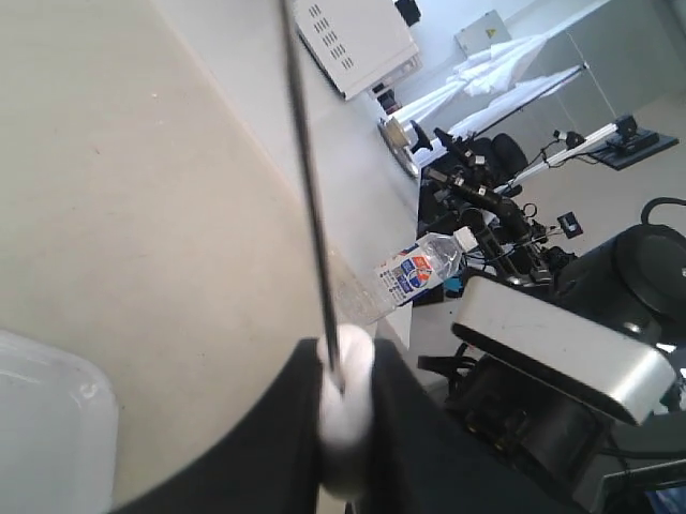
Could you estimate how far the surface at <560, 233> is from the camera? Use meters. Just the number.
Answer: 5.197
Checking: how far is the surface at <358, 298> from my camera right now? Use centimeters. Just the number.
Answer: 73.3
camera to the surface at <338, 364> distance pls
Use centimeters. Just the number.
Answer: 10.3
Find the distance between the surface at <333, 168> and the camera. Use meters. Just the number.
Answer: 1.078
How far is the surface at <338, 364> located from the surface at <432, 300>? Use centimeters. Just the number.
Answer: 162.2
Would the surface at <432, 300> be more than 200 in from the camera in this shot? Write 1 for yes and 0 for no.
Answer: 0
